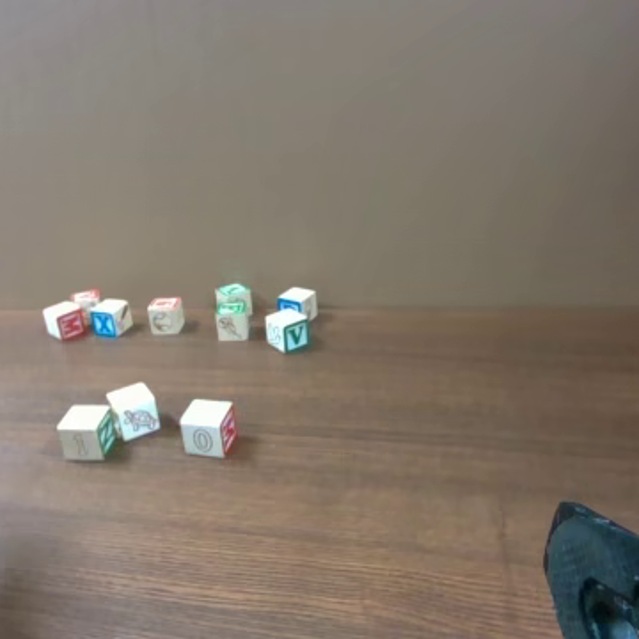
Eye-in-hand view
Q1. For the lettered cube @ (130,400), what's the left/right correction for the gripper?
(1) 10.8 cm right
(2) 10.8 cm left
A1. (2) 10.8 cm left

Q2. For the green-and-white cube @ (288,325), what's the left/right correction for the gripper in cm?
A2. 1.4 cm right.

Q3. If the end effector travels 29 cm straight along where it's pointed, does it stop short of the green-and-white cube @ (288,325)?
(1) No
(2) Yes
A3. (2) Yes

Q4. How far forward, along the gripper's axis, is the lettered cube @ (130,400) from the tips of the jaws?
(1) 53.1 cm
(2) 17.1 cm
(3) 93.6 cm
(4) 30.2 cm
A4. (4) 30.2 cm

